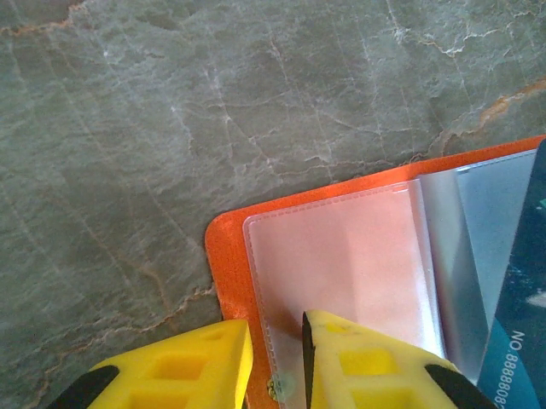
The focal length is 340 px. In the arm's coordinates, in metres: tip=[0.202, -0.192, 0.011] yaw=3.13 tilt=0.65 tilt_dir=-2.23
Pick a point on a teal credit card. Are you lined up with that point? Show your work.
Teal credit card: at (525, 293)
Spot straight below the gripper: (269, 326)
Offset right in the picture ~ 0.063 m
Offset up in the picture ~ 0.009 m
Picture right, in the arm's axes = (cos(yaw), sin(yaw)) = (cos(3.13), sin(3.13)) = (-1.000, 0.012)
Picture up, in the arm's axes = (-sin(yaw), cos(yaw)) = (-0.012, -1.000)
Move = offset right * picture right + offset up * picture up = 0.063 * (-1.000, 0.012) + 0.009 * (-0.012, -1.000) = (-0.063, -0.008) m
Target = tip + move = (0.202, -0.192) + (-0.063, -0.008) = (0.139, -0.200) m
Distance to move = sqrt((-0.063)**2 + (-0.008)**2) = 0.064 m
Lined up (within 0.02 m)? 0.064 >= 0.02, so no
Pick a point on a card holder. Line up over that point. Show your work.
Card holder: at (347, 256)
Spot straight below the gripper: (269, 326)
Offset right in the picture ~ 0.025 m
Offset up in the picture ~ 0.019 m
Picture right, in the arm's axes = (cos(yaw), sin(yaw)) = (cos(3.13), sin(3.13)) = (-1.000, 0.012)
Picture up, in the arm's axes = (-sin(yaw), cos(yaw)) = (-0.012, -1.000)
Move = offset right * picture right + offset up * picture up = 0.025 * (-1.000, 0.012) + 0.019 * (-0.012, -1.000) = (-0.025, -0.019) m
Target = tip + move = (0.202, -0.192) + (-0.025, -0.019) = (0.177, -0.211) m
Distance to move = sqrt((-0.025)**2 + (-0.019)**2) = 0.031 m
Already lined up (within 0.02 m)? 0.031 >= 0.02, so no
